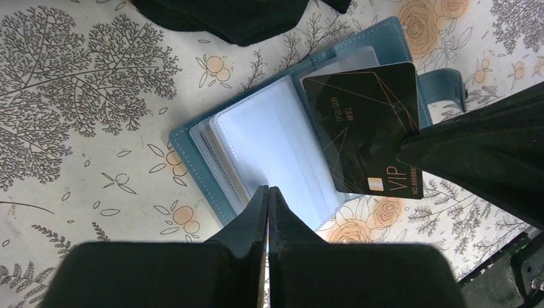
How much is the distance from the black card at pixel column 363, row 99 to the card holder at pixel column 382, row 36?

Roughly 0.06 meters.

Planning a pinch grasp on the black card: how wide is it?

Roughly 0.06 meters.

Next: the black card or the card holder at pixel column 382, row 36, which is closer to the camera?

The black card.

